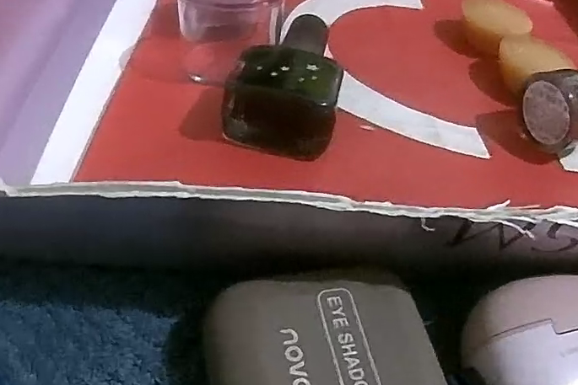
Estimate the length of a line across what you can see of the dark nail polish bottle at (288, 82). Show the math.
Physical size ≈ 3.4 cm
Opposite edges: (232, 70), (339, 93)
Apparent size = √((339 − 232)² + (93 − 70)²) = 109 px
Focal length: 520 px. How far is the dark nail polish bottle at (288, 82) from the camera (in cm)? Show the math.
Depth = focal length × physical size ÷ apparent size = 520 × 3.4 ÷ 109 = 16.2 cm
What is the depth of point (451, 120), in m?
0.180
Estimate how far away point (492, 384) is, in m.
0.093
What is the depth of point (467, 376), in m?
0.097
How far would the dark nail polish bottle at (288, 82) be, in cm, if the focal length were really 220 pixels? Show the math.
Depth = focal length × physical size ÷ apparent size = 220 × 3.4 ÷ 109 = 6.9 cm
